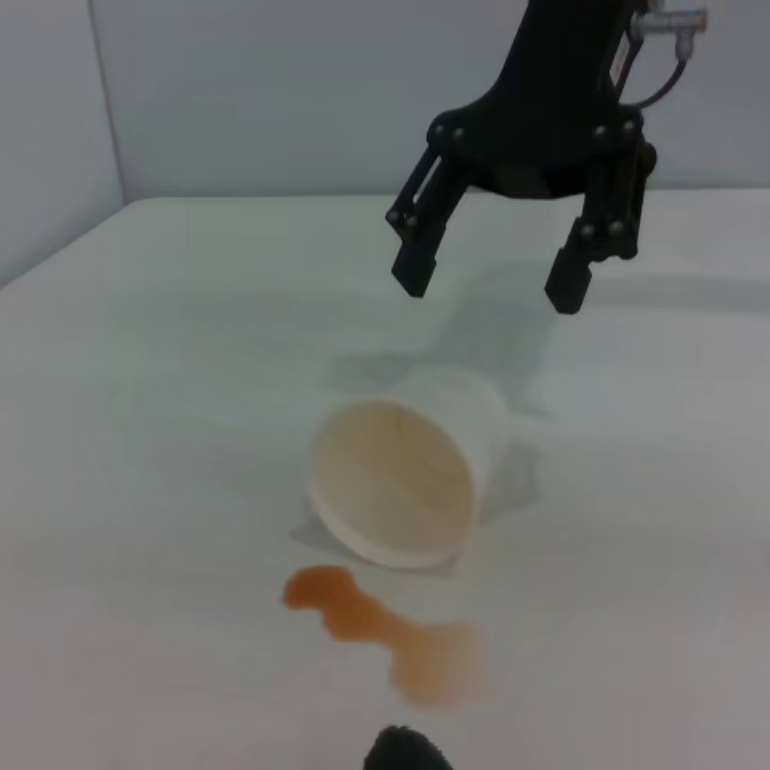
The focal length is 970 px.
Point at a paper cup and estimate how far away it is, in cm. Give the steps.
Position in the image: (401, 464)
Edge pixels: (320, 426), (483, 492)
Span in pixels = √((483 - 320)² + (492 - 426)²) = 176 px
Physical span ≈ 7.5 cm
Depth = focal length · physical span / span in pixels = 970 · 7.5 / 176 = 41.3 cm
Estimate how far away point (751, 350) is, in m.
0.56
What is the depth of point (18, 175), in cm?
76.5
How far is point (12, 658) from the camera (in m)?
0.36
